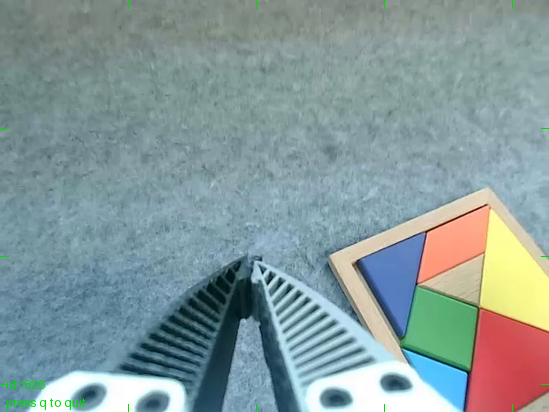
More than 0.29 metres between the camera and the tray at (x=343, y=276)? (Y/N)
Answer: N.
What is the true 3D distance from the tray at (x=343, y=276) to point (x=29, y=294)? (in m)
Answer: 0.179
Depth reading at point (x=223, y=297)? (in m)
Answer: 0.109
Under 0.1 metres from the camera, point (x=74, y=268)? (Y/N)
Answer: N.
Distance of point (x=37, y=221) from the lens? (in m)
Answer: 0.242
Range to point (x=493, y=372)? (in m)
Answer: 0.201
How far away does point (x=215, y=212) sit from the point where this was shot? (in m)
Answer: 0.249
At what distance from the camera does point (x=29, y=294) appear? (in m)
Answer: 0.221
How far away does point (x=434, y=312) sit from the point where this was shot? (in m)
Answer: 0.214
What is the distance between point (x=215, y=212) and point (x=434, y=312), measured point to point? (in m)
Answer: 0.142
